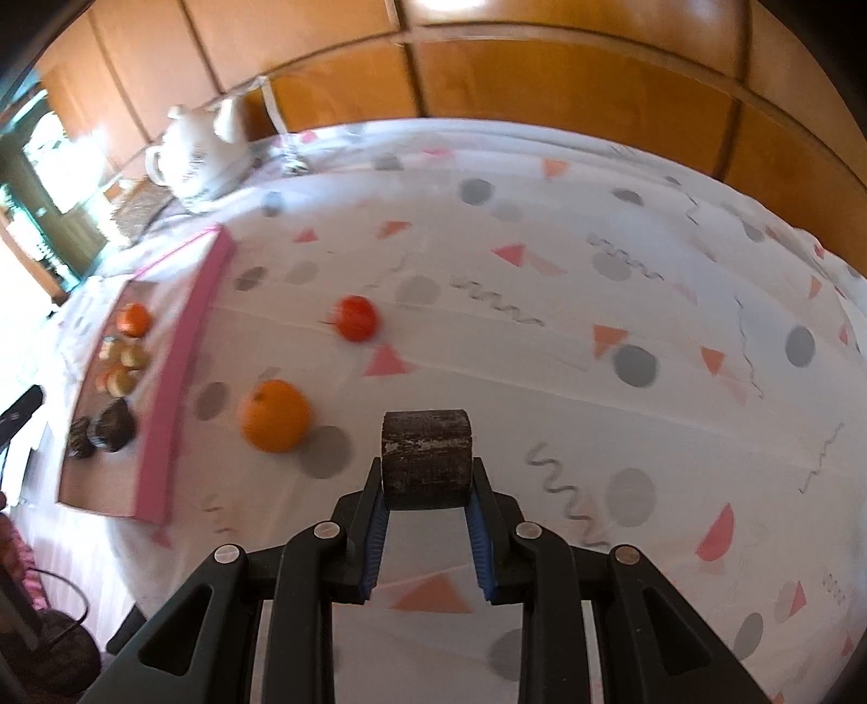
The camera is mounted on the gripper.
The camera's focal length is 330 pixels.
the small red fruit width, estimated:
1.2in
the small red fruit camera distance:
7.7in
